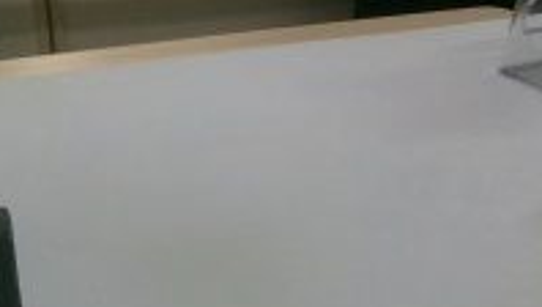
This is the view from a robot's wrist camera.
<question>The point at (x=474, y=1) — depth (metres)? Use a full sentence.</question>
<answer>In camera coordinates, the point at (x=474, y=1) has a depth of 1.37 m.</answer>
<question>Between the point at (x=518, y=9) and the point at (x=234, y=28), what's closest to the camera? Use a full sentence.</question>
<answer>The point at (x=518, y=9) and the point at (x=234, y=28) differ in depth, and the closer of them is the point at (x=518, y=9).</answer>
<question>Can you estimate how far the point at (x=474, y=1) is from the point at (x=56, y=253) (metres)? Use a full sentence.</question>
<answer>The 3D distance between the point at (x=56, y=253) and the point at (x=474, y=1) comes to 1.30 m.</answer>
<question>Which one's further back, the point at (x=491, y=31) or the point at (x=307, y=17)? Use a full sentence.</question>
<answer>Comparing the point at (x=307, y=17) and the point at (x=491, y=31), the more distant object is the point at (x=307, y=17).</answer>
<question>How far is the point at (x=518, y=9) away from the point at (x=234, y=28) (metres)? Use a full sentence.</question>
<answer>The segment joining the point at (x=518, y=9) and the point at (x=234, y=28) has a length of 1.38 m.</answer>
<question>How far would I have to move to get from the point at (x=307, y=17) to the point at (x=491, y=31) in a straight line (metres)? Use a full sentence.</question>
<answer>Taking depth into account, the point at (x=307, y=17) and the point at (x=491, y=31) are 1.39 m apart.</answer>
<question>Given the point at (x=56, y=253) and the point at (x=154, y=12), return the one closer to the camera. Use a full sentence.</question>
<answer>Depth-wise, of the point at (x=56, y=253) and the point at (x=154, y=12), the nearer is the point at (x=56, y=253).</answer>
